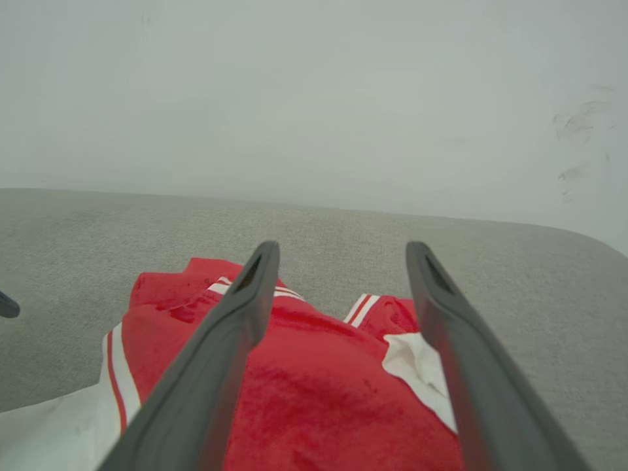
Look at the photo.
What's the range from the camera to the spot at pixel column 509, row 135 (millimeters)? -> 514 millimeters, roughly.
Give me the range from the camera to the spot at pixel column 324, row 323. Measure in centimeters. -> Roughly 20.6 centimeters.
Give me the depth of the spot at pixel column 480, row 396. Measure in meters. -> Somewhere near 0.059 meters.
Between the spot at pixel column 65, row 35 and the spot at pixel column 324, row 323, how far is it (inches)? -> Looks like 28.9 inches.
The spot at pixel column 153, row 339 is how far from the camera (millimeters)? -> It's roughly 192 millimeters from the lens.
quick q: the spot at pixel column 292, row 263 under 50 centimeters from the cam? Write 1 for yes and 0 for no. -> 1
